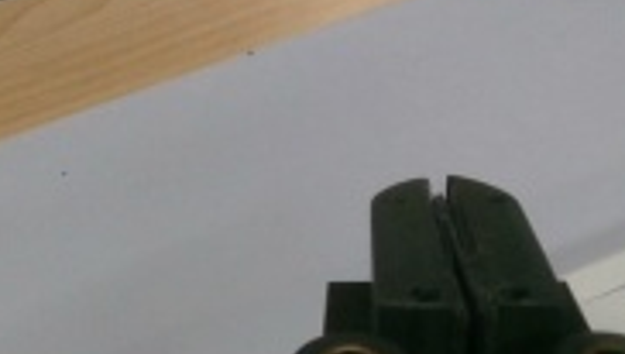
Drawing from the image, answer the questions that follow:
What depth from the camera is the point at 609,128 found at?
0.234 m

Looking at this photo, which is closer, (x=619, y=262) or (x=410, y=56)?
(x=619, y=262)

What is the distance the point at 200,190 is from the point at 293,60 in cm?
6.2

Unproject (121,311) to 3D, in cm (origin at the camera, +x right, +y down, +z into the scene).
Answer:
(-4.8, 3.4, 19.1)

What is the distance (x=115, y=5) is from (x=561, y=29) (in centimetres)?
17.3

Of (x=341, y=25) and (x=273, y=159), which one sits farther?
(x=341, y=25)

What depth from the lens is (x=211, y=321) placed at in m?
0.189

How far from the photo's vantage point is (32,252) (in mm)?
202

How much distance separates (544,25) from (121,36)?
6.23 inches

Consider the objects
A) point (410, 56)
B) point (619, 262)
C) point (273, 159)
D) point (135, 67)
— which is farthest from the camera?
point (135, 67)

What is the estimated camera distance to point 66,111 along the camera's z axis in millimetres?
266

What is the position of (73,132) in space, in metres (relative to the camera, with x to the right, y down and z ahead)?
(-0.071, -0.013, 0.229)

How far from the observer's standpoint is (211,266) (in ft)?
0.655

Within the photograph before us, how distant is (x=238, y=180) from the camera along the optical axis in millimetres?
219

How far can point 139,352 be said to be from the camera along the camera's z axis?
7.23 inches

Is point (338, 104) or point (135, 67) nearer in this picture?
point (338, 104)

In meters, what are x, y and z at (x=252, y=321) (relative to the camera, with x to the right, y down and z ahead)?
(-0.015, 0.037, 0.189)

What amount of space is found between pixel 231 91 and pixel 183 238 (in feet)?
0.190

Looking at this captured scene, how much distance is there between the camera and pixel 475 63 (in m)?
0.253

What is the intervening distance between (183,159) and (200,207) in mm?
19

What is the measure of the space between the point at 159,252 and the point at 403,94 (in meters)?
0.094

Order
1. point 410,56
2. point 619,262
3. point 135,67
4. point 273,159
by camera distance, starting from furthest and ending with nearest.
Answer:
point 135,67
point 410,56
point 273,159
point 619,262

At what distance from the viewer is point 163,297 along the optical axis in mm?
194
